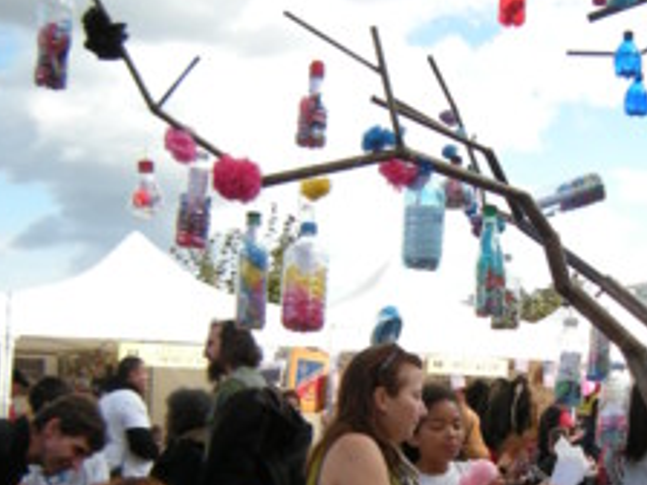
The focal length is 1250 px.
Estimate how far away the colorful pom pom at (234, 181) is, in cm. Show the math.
Endpoints: (212, 178), (262, 178)
True span ≈ 10.8 cm
Span in pixels = 262 − 212 = 50 px
Depth = focal length × true span / span in pixels = 1250 × 10.8 / 50 = 270.0 cm
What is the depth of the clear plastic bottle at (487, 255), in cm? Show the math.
Endpoints: (493, 207), (489, 318)
True span ≈ 39.3 cm
Span in pixels = √((493 − 489)² + (318 − 207)²) = 111 px
Depth = focal length × true span / span in pixels = 1250 × 39.3 / 111 = 442.6 cm
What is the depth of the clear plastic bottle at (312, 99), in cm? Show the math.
Endpoints: (315, 59), (310, 149)
True span ≈ 30.5 cm
Span in pixels = √((315 − 310)² + (149 − 59)²) = 90 px
Depth = focal length × true span / span in pixels = 1250 × 30.5 / 90 = 423.6 cm
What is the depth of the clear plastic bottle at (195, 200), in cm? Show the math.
Endpoints: (198, 161), (191, 250)
True span ≈ 29.2 cm
Span in pixels = √((198 − 191)² + (250 − 161)²) = 89 px
Depth = focal length × true span / span in pixels = 1250 × 29.2 / 89 = 410.1 cm
